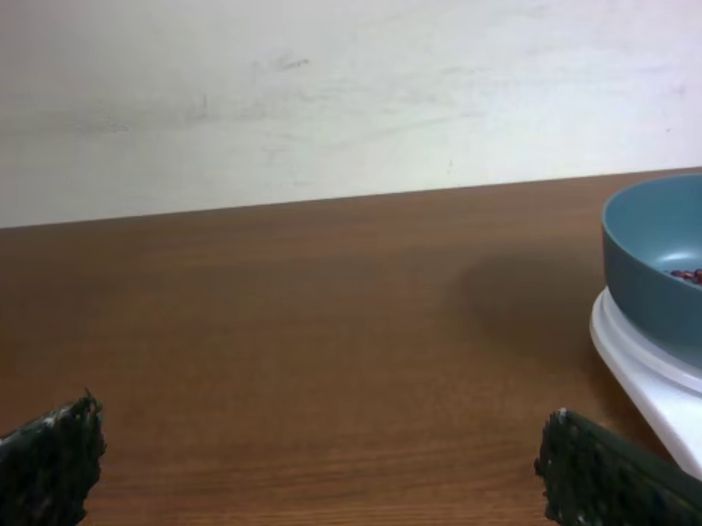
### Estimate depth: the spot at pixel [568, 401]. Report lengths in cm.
31.0 centimetres

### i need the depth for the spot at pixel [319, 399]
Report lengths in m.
0.324 metres

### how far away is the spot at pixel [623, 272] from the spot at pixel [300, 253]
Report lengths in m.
0.307 metres

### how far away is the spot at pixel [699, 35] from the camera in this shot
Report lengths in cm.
53.9 centimetres

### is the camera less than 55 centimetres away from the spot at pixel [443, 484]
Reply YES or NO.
YES

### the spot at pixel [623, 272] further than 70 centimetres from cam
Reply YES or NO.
NO

